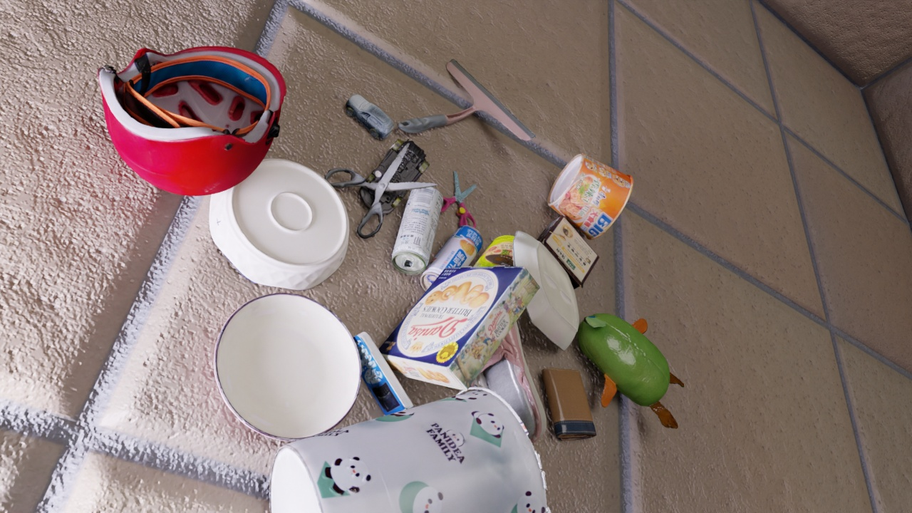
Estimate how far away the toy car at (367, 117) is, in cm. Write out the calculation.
Edge pixels: (349, 97), (389, 134)
Real size across the view ≈ 9.3 cm
Size in the image = √((389 − 349)² + (134 − 97)²) = 54 px
Focal length ≈ 650 px
Distance = focal length × real size ÷ size in the image = 650 × 9.3 ÷ 54 = 111.9 cm
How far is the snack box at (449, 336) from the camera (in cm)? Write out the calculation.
Edge pixels: (505, 266), (416, 379)
Real size across the view ≈ 19.7 cm
Size in the image = √((505 − 416)² + (379 − 266)²) = 144 px
Distance = focal length × real size ÷ size in the image = 650 × 19.7 ÷ 144 = 88.9 cm
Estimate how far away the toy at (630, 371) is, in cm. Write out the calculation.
Edge pixels: (585, 317), (677, 427)
Real size across the view ≈ 25.9 cm
Size in the image = √((677 − 585)² + (427 − 317)²) = 143 px
Distance = focal length × real size ÷ size in the image = 650 × 25.9 ÷ 143 = 117.7 cm
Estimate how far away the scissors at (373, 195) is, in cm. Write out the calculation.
Edge pixels: (356, 230), (436, 184)
Real size across the view ≈ 14.5 cm
Size in the image = √((436 − 356)² + (230 − 184)²) = 92 px
Distance = focal length × real size ÷ size in the image = 650 × 14.5 ÷ 92 = 102.4 cm
